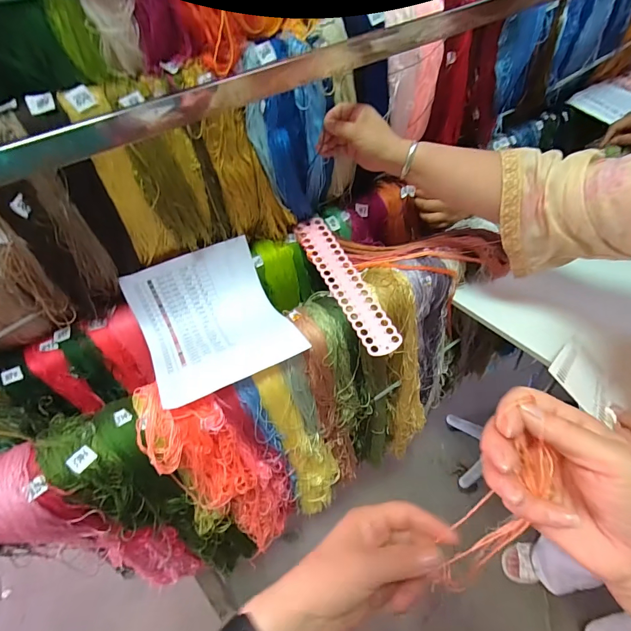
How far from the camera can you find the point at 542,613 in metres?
1.132

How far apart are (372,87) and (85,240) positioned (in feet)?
1.599

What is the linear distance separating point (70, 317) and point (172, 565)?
1.813ft

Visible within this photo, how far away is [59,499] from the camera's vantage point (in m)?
0.426

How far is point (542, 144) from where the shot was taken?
0.947m

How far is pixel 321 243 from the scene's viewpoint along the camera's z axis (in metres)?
0.659

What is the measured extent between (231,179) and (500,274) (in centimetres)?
54.6

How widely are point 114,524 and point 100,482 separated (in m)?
0.085

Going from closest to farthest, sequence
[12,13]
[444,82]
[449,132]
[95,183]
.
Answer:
[12,13]
[95,183]
[444,82]
[449,132]

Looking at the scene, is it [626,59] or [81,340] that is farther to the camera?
[626,59]

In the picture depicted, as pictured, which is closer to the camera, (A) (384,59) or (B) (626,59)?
(A) (384,59)

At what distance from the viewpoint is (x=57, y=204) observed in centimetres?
43.0

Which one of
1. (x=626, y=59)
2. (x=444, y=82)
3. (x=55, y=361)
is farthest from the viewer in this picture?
(x=626, y=59)

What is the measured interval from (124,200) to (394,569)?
50.7 cm

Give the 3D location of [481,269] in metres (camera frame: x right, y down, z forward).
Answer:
(0.333, -0.092, 0.729)

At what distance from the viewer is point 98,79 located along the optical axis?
417 millimetres

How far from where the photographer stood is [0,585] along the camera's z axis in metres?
1.274

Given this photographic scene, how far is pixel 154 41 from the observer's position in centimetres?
41.4

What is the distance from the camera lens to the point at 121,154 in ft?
1.460

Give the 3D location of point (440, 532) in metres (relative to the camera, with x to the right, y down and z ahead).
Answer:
(0.101, 0.177, 0.295)

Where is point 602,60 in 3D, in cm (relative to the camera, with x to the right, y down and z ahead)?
(71.1, -63.1, 90.1)

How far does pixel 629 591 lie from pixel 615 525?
4.6 cm

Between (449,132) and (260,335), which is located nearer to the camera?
(260,335)
